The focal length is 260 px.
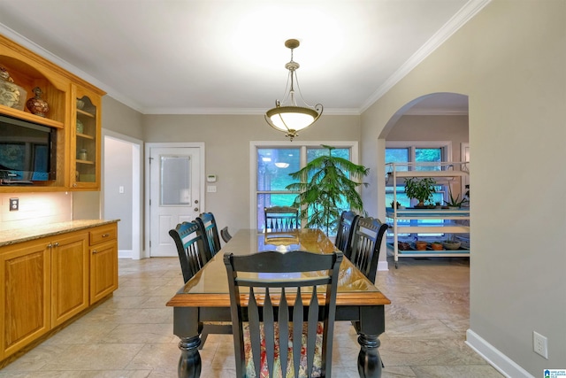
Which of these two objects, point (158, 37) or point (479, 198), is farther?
point (158, 37)

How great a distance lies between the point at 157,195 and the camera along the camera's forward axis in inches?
174

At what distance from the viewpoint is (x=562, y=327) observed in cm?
133

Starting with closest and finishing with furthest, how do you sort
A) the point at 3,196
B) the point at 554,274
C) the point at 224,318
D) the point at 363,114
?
the point at 224,318
the point at 554,274
the point at 3,196
the point at 363,114

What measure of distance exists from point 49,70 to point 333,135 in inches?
145

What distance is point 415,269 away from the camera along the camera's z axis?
3881 millimetres

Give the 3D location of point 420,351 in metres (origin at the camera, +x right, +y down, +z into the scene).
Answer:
(1.03, 1.22, 1.91)

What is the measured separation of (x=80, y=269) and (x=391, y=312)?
2959mm

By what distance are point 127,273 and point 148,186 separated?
4.81 ft

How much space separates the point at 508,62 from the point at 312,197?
2.40m

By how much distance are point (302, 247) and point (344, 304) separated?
35.5 inches

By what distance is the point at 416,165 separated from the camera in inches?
157

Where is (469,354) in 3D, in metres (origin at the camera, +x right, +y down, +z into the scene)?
(1.36, 1.21, 1.88)

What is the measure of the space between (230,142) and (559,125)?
389cm

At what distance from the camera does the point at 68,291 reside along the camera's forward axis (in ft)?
7.26

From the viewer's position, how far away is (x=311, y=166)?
372 cm

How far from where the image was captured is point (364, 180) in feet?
13.6

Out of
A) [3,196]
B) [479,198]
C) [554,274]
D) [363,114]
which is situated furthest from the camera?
[363,114]

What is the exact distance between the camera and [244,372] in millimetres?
1059

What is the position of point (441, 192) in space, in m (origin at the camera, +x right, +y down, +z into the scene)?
(2.84, 0.06, 4.58)

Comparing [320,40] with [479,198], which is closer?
[479,198]

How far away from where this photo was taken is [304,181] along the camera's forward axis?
4.04 metres

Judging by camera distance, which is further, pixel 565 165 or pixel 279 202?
pixel 279 202
